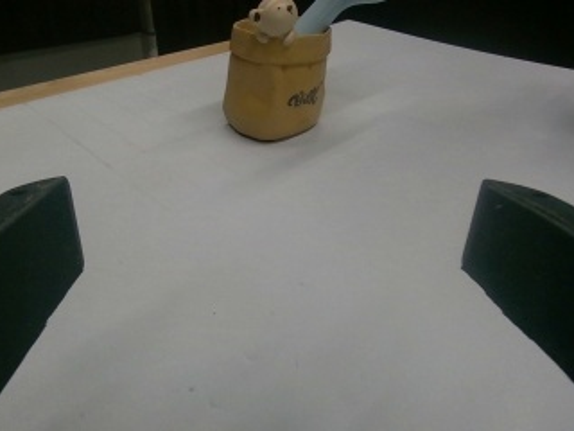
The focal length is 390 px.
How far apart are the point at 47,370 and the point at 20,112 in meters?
0.275

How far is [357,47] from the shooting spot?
545 millimetres

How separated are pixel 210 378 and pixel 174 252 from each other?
0.075 meters

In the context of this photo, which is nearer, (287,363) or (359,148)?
(287,363)

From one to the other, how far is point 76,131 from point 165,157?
8.9 centimetres

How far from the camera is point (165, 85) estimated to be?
39.8cm

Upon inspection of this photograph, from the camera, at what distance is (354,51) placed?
1.735 ft

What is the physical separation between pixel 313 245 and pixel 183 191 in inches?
3.65

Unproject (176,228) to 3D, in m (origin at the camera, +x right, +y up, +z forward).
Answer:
(-0.064, -0.008, 0.219)

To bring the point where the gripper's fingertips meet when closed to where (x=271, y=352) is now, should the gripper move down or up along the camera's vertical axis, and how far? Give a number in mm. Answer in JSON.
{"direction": "down", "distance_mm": 62}

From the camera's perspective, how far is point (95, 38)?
1.587m

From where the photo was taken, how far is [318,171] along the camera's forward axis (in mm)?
281

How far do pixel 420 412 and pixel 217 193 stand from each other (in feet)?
0.540

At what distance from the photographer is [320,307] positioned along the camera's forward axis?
185 millimetres

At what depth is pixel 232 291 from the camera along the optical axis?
18.7cm

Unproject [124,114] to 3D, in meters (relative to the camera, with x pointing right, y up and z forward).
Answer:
(-0.145, 0.091, 0.337)

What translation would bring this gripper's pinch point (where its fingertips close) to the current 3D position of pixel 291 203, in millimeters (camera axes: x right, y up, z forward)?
(7, 3, 141)

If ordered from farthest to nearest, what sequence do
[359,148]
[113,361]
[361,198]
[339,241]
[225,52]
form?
[225,52], [359,148], [361,198], [339,241], [113,361]

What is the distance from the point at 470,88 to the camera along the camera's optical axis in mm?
437

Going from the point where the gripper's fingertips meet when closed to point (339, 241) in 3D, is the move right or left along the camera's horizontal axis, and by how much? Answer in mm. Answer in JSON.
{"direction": "right", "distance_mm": 34}

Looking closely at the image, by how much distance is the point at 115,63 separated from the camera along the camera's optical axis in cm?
168.8

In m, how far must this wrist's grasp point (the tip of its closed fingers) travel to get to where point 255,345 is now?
0.084

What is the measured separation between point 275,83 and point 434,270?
16.6 cm

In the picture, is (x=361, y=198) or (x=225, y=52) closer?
(x=361, y=198)

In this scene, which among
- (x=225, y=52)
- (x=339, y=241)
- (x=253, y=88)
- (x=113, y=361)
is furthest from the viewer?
(x=225, y=52)

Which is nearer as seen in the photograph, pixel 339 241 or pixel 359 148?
pixel 339 241

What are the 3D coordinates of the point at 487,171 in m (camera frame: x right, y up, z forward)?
(0.147, 0.033, 0.301)
